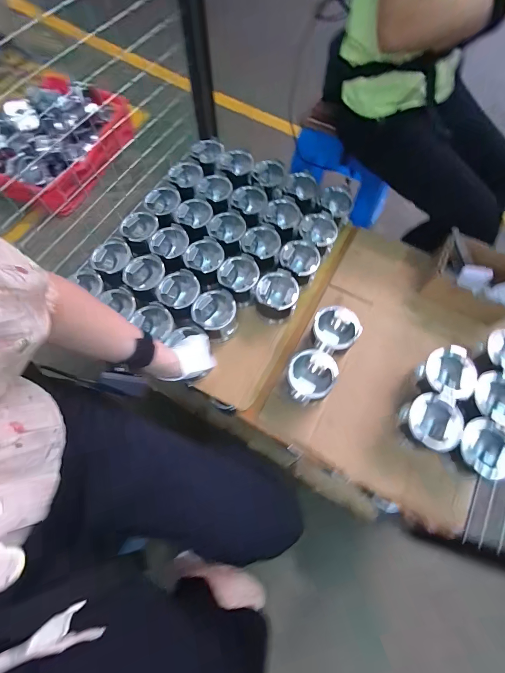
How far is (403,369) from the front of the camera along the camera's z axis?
2.411 feet

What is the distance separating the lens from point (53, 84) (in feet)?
4.28

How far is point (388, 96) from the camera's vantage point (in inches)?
27.20

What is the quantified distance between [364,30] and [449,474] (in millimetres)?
937

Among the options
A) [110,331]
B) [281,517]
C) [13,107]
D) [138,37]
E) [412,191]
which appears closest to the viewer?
[110,331]

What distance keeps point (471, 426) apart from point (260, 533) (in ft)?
1.47

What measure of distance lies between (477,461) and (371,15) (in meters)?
0.88

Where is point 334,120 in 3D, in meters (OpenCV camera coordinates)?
(0.219, -0.577, 0.834)

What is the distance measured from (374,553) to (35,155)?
6.145 ft

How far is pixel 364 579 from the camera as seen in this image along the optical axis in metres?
0.86

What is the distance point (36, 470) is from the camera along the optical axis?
0.846 feet

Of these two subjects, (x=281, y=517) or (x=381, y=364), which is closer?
(x=281, y=517)

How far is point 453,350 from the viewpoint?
0.64 metres

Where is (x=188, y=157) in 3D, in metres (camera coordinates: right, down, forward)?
(-0.186, -0.521, 0.908)

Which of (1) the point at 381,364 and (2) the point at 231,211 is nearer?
(1) the point at 381,364

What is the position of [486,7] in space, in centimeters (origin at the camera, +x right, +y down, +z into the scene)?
(38.1, -53.6, 50.9)

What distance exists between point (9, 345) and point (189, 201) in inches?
28.16

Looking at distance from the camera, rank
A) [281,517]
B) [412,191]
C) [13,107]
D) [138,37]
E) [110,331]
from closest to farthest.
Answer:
[110,331] < [281,517] < [138,37] < [412,191] < [13,107]

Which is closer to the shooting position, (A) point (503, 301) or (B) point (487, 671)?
(A) point (503, 301)

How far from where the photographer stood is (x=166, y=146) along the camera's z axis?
2.805 ft

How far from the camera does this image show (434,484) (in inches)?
24.44

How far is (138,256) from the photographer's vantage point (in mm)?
769

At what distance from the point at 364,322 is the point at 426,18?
0.56m
